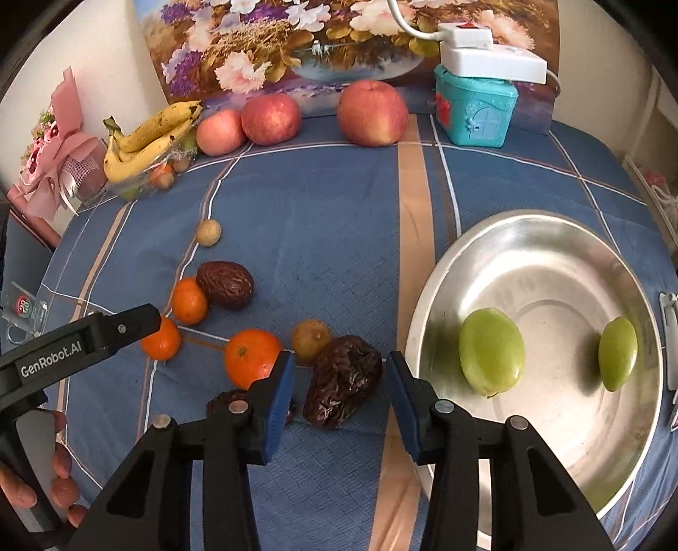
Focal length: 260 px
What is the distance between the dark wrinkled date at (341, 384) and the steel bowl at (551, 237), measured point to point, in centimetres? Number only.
18.5
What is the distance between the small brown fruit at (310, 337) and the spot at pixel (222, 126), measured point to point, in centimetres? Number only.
29.5
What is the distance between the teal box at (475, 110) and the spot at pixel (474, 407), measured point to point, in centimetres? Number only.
26.3
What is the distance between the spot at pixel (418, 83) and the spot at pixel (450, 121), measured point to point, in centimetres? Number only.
8.2
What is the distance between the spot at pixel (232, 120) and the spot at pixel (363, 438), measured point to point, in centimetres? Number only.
36.6
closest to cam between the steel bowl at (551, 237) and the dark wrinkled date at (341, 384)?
dark wrinkled date
